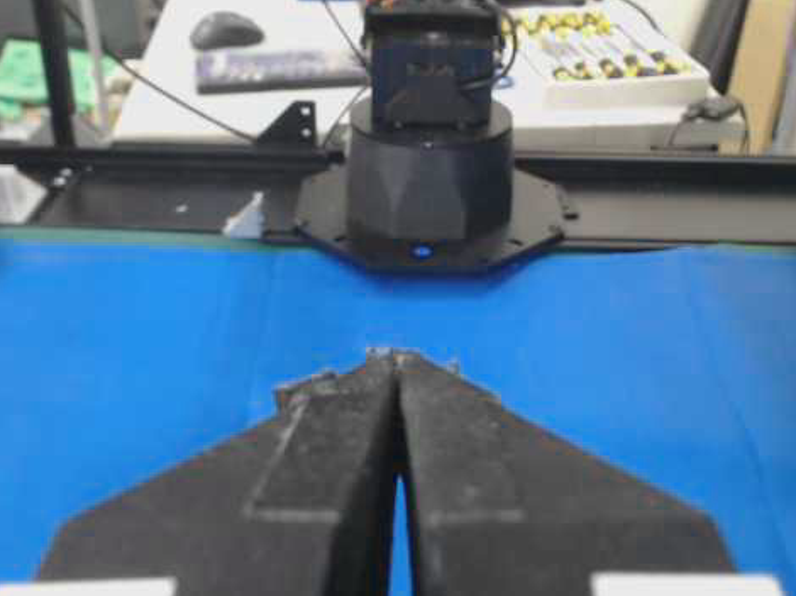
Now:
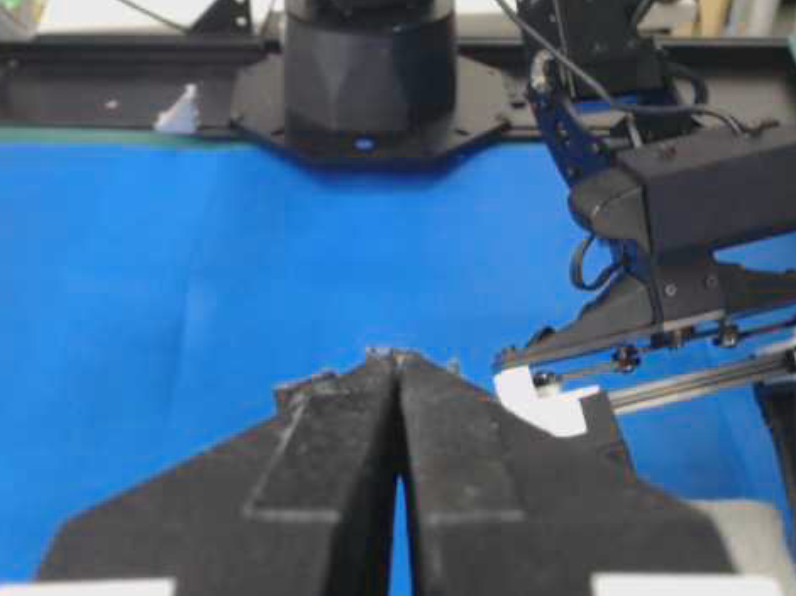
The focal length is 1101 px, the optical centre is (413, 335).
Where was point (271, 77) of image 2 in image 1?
[334, 186]
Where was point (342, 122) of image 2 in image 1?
[401, 230]
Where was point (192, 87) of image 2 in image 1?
[259, 194]
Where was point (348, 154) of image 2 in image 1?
[406, 261]
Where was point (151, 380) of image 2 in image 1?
hidden
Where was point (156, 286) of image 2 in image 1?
[220, 383]
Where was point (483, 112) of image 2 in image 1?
[537, 223]
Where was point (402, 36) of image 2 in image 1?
[461, 149]
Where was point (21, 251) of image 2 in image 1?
[92, 346]
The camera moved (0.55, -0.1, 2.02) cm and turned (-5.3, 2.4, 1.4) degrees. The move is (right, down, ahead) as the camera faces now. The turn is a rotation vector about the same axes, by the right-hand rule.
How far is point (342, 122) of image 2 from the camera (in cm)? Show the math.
Match in image 1: (401, 230)
Lens distortion: small
Corrected for the turn = (401, 230) rotated by (5.3, -2.4, -1.4) degrees = (350, 127)
Parallax in x = 350 − 342 = 8 px, too small to triangulate
Estimated depth ≈ 75.7 cm
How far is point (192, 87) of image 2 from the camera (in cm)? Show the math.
Match in image 1: (259, 194)
Lens distortion: small
Corrected for the turn = (259, 194) rotated by (5.3, -2.4, -1.4) degrees = (204, 92)
Parallax in x = 204 − 192 = 12 px
Pixels from centre = 204 − 413 = -209 px
Depth = (focal length × move right − pixels from centre × move ahead) ÷ parallax = (1101 × 0.55 − (-209) × 2.02) ÷ 12 = (605.55 − (-422.18)) ÷ 12 = 1027.73 ÷ 12 = 85.6 cm
